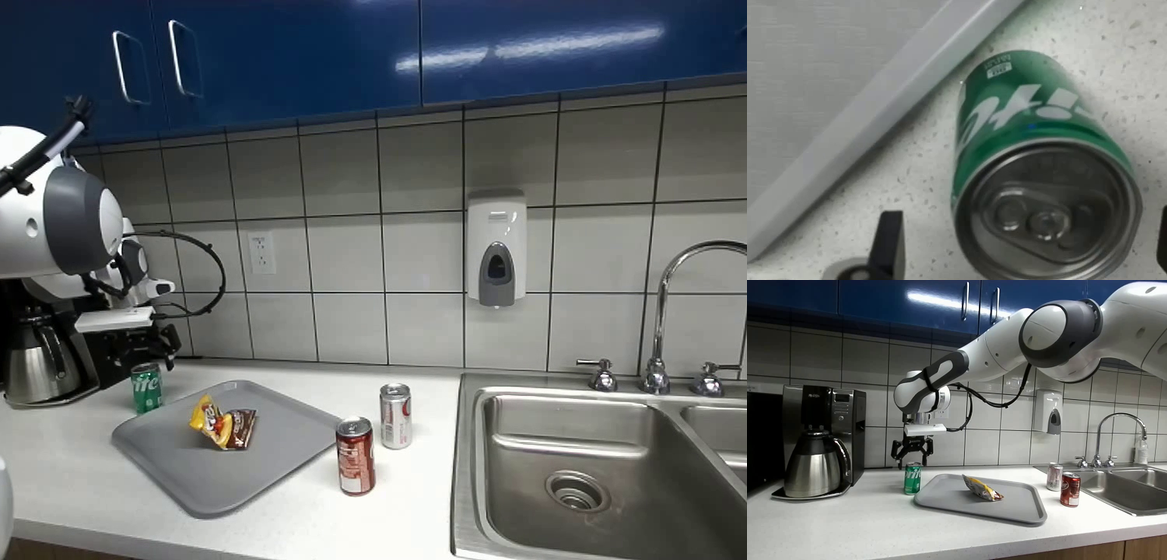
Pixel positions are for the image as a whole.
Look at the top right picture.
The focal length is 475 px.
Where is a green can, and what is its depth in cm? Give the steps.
Position in the image: (1023, 114)
Edge pixels: (955, 166), (1135, 180)
Size in pixels = sqrt((1135 - 955)**2 + (180 - 166)**2) = 181 px
Physical size ~ 5.2 cm
Depth = focal length * physical size / size in pixels = 475 * 5.2 / 181 = 13.6 cm
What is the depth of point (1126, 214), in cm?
14.2
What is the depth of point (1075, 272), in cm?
15.3
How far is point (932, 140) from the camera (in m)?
0.241
